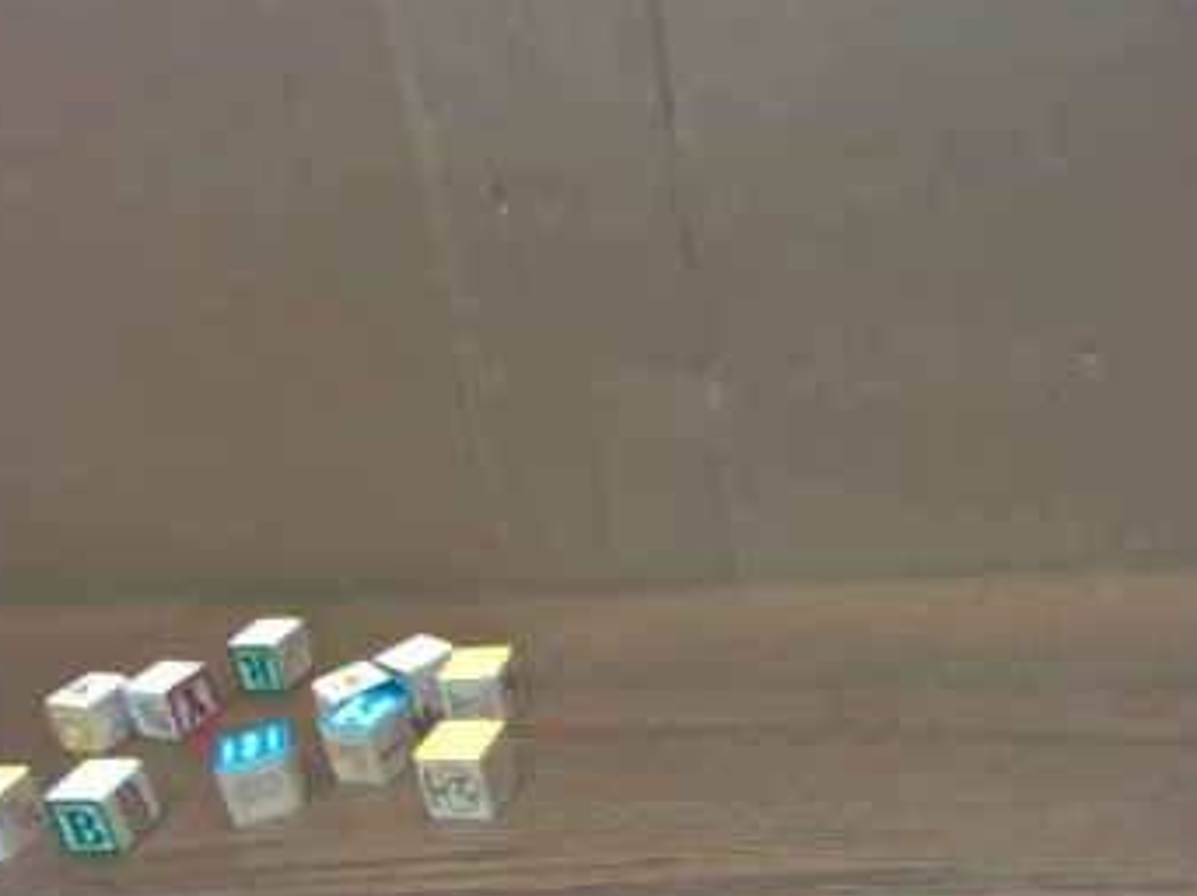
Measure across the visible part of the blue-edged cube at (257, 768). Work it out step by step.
True size ≈ 4.0 cm
Edges: (245, 728), (272, 815)
Size in the image = sqrt((272 - 245)^2 + (815 - 728)^2) = 91 px
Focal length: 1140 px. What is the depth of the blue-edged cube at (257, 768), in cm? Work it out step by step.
Depth = focal length * true size / size in the image = 1140 * 4.0 / 91 = 50.1 cm
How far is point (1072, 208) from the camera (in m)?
0.539
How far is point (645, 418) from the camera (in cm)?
64.7
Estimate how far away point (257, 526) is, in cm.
76.8
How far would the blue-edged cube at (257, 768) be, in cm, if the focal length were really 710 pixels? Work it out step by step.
Depth = focal length * true size / size in the image = 710 * 4.0 / 91 = 31.2 cm
